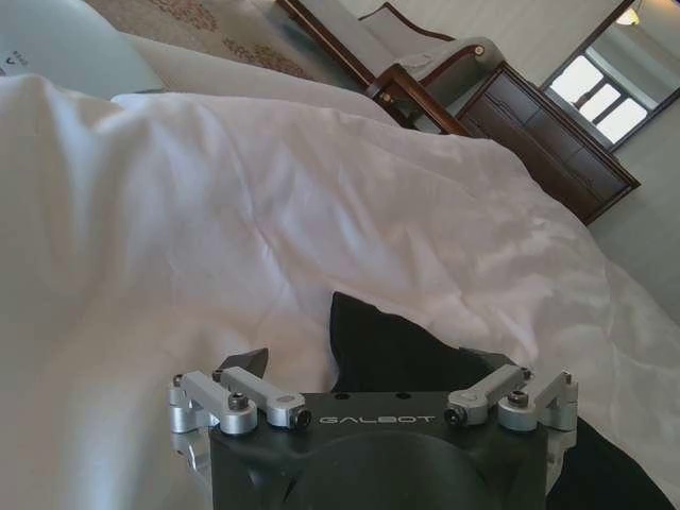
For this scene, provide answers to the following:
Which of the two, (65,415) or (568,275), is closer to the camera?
(65,415)

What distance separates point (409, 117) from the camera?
330.1 centimetres

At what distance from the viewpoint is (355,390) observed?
22.8 cm

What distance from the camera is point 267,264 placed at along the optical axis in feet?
0.893

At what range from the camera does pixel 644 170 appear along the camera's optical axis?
2.836 meters

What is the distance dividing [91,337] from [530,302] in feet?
1.512

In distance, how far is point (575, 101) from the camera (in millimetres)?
2923

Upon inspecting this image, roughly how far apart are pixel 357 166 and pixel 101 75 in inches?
13.73

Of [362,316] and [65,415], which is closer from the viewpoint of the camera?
[65,415]

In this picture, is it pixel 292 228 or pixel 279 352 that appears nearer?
pixel 279 352

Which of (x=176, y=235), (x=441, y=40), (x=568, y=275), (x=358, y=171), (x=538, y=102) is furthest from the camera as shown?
(x=441, y=40)

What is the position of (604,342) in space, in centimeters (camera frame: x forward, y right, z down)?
(57.5, 36.1, 11.3)

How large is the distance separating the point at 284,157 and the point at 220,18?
2.668 m

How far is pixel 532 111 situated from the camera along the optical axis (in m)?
2.677

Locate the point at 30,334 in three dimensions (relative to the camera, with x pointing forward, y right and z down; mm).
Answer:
(156, -117, 28)

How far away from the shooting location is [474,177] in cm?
78.0

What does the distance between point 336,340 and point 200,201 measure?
0.377ft

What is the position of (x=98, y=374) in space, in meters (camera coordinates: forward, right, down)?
(0.166, -0.097, 0.045)

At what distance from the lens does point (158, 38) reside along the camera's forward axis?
1.814 m

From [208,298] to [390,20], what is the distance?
11.942 ft

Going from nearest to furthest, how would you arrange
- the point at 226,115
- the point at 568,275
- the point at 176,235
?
the point at 176,235, the point at 226,115, the point at 568,275

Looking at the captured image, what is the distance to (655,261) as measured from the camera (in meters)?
2.918

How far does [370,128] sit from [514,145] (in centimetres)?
257.6
